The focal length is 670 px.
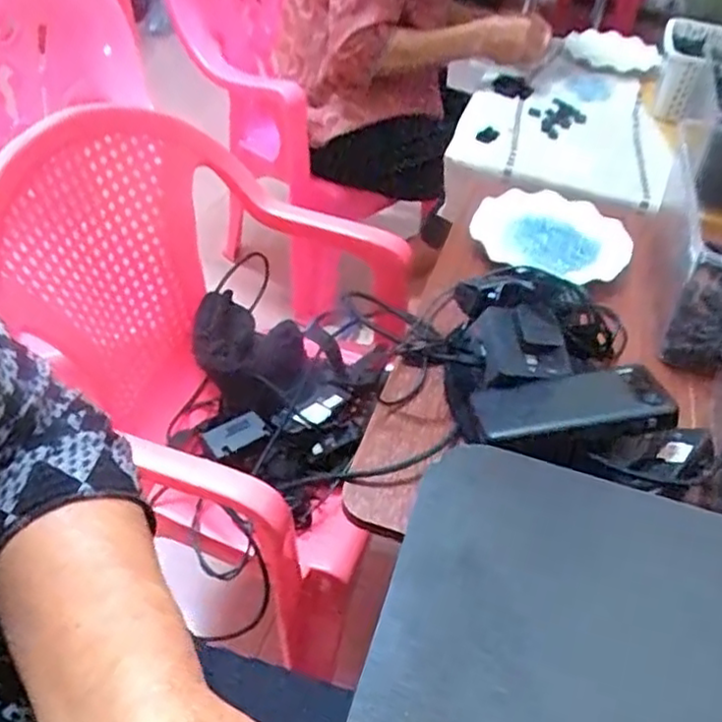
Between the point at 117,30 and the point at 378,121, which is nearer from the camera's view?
the point at 117,30

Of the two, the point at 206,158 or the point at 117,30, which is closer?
the point at 206,158

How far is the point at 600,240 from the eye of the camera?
874 mm

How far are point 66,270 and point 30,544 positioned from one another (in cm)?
54.6

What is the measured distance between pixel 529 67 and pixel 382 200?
41.0 centimetres

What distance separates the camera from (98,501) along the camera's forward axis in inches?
10.64

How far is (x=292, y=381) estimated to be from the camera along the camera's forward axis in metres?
0.832

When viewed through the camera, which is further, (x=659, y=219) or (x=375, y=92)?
(x=375, y=92)

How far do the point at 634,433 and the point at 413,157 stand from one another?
963mm

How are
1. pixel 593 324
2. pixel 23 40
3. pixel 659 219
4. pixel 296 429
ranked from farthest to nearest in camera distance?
pixel 23 40 → pixel 659 219 → pixel 296 429 → pixel 593 324

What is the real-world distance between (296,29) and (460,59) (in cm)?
36.0

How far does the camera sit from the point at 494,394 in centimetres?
59.4

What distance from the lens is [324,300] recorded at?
1.422m

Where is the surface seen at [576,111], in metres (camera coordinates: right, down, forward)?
(0.439, -0.507, 1.369)

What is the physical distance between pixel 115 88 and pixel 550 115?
82.5cm

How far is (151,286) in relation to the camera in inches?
34.21

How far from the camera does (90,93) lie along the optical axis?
1100mm

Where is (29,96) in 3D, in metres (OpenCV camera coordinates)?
(-0.548, -0.436, 1.112)

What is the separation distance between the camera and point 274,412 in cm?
82.6

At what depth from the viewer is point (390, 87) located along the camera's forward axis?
129.5 centimetres

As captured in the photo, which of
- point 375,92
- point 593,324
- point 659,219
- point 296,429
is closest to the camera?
point 593,324

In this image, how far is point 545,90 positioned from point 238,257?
2.557 feet

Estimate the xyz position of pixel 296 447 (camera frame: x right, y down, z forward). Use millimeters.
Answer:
(-79, 105, 823)
